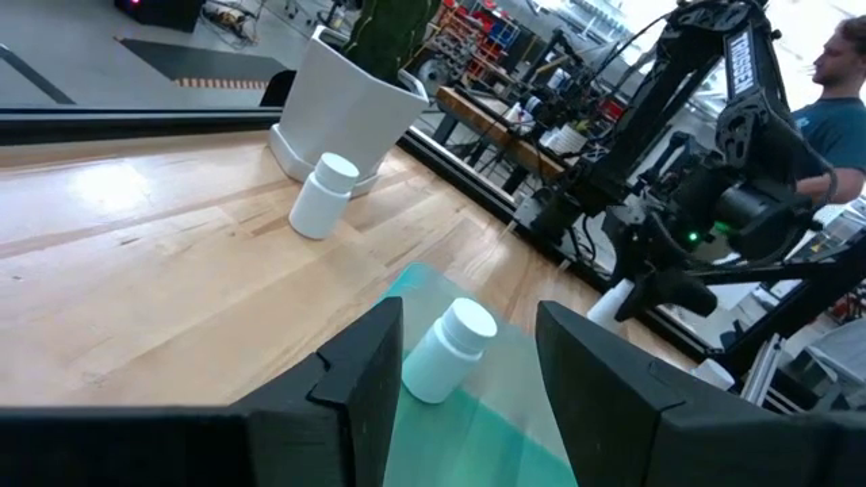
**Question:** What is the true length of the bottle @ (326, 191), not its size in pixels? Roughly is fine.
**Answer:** 8cm.

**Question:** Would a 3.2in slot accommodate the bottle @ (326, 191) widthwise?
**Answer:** Yes.

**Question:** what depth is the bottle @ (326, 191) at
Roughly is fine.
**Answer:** 38cm.

